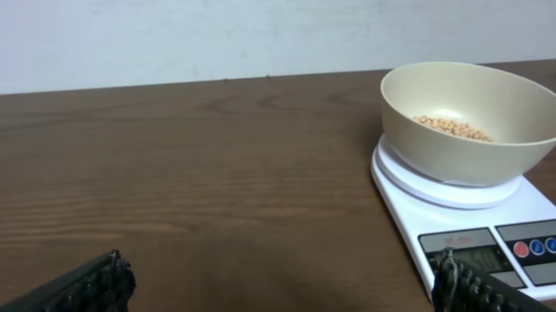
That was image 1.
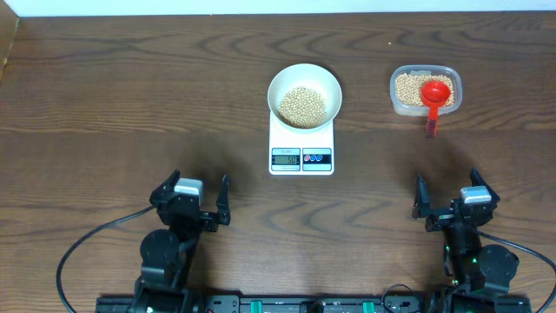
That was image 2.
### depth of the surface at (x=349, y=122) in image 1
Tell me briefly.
Estimated at 46.2 cm.

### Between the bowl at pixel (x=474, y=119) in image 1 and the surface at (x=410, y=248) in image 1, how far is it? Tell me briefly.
Approximately 19.3 cm.

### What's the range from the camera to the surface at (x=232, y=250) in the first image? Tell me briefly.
About 29.1 cm.

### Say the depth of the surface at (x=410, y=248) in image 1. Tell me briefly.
26.9 cm, roughly.

